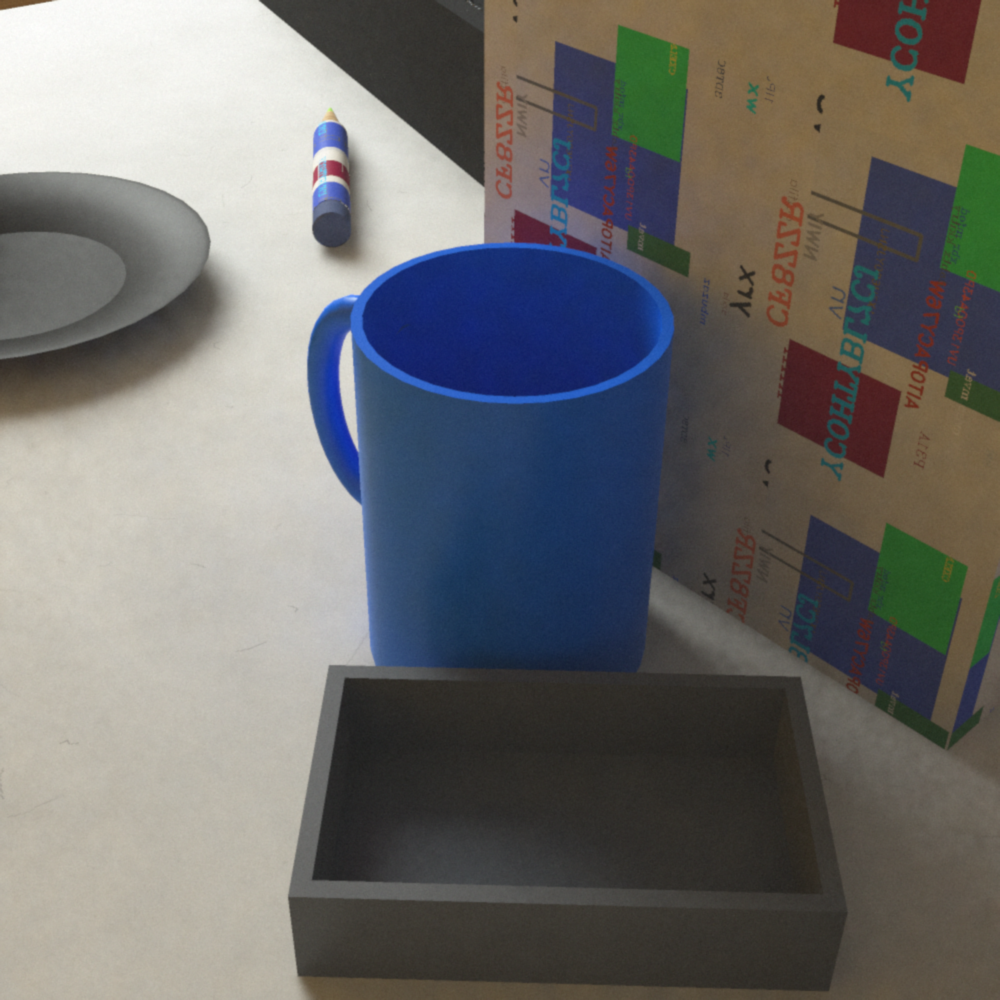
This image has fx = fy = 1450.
Compare the depth of the marker at pixel (331,183) and the mug at pixel (502,478); which is closer to the camera?
The mug.
What's the depth to the tray at pixel (566,821) (cm)? No need to be exact.
38 centimeters.
Work out how far pixel (893,234) is from the camera's viewpoint. (Unit: cm) No need to be exact.
35 centimeters.
Please tell me the depth of pixel (938,714) as seen from the camera. (Unit: cm) No need to be exact.
40 centimeters.
Need depth of pixel (330,720) from the camera. (Unit: cm) No need to be exact.
37 centimeters.
